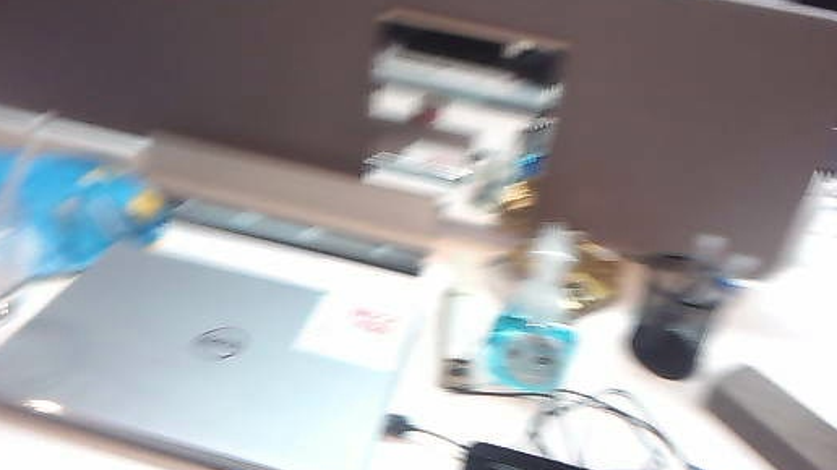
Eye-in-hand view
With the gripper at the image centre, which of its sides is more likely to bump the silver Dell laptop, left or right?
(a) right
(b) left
(b) left
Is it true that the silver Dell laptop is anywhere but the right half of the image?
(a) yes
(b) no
(a) yes
